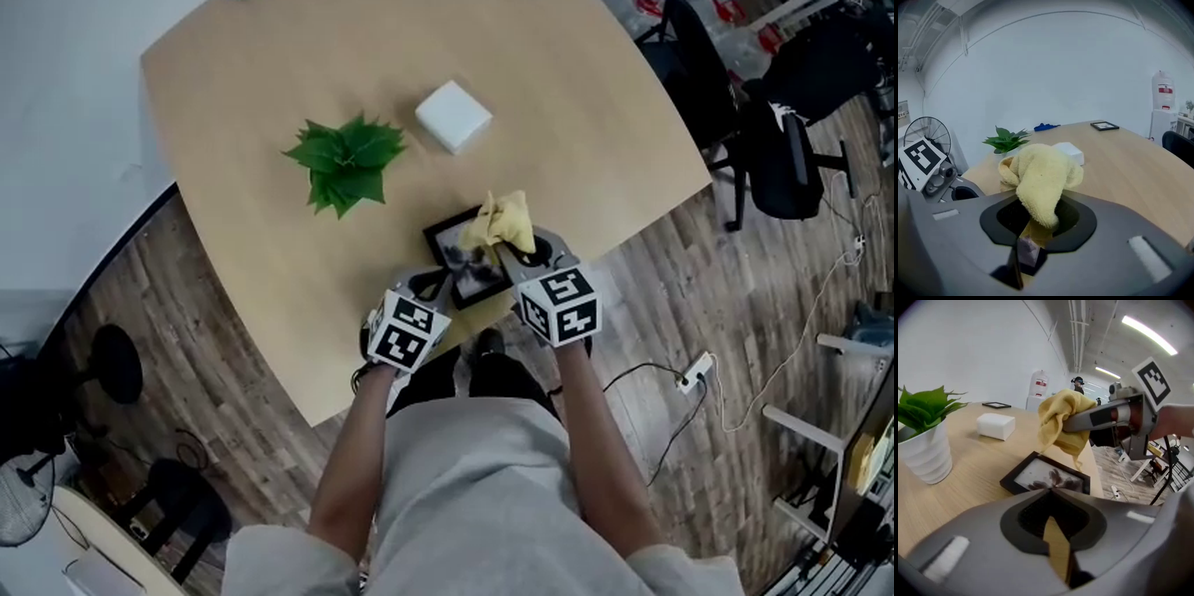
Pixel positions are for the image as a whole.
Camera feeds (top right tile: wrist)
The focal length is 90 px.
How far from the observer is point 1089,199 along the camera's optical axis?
73 mm

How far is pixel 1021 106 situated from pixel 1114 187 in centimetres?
96.8

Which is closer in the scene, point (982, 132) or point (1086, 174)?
point (1086, 174)

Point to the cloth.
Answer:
(1042, 173)

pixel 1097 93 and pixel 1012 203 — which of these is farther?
pixel 1097 93

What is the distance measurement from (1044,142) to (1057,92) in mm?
588

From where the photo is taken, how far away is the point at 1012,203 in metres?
0.066

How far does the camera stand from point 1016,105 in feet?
2.787

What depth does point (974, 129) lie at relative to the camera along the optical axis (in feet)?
3.179

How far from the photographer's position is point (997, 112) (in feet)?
2.879

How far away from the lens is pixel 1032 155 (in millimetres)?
93

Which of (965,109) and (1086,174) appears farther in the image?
(965,109)

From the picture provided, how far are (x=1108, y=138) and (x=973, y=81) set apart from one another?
1492mm

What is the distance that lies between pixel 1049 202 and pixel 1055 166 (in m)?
0.033

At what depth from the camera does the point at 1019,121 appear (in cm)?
92.5

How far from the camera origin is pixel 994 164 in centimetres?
40.7

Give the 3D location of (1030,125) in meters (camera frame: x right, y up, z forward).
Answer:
(-0.176, 0.249, 0.944)

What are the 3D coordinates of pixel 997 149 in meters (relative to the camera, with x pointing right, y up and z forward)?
(-0.182, -0.008, 0.302)
